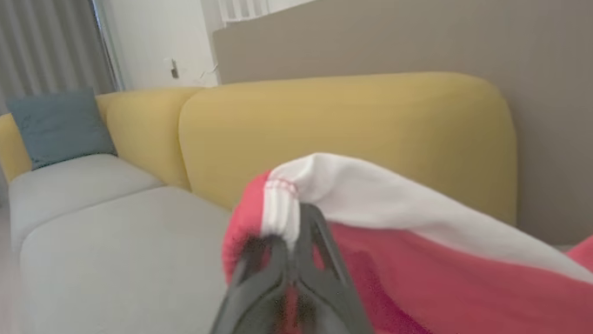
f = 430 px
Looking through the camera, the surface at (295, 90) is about 102.8 centimetres away.
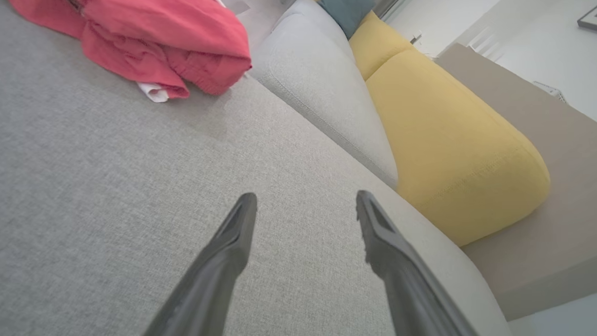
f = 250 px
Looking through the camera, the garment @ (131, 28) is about 20.7 centimetres away.
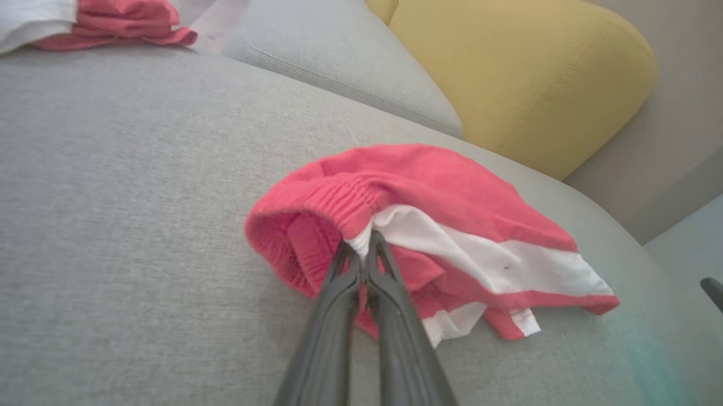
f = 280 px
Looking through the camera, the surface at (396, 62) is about 68.5 centimetres away.
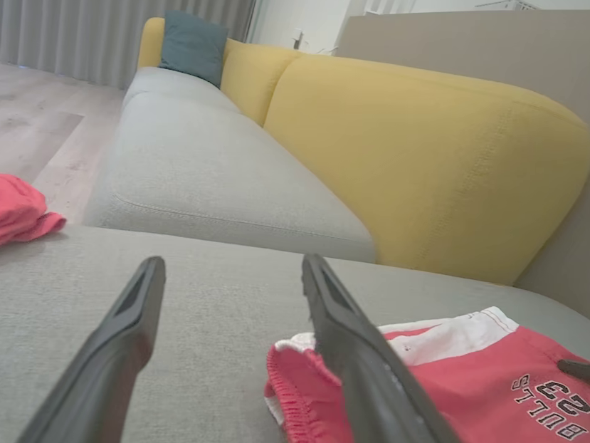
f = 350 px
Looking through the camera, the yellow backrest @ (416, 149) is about 76.7 centimetres away.
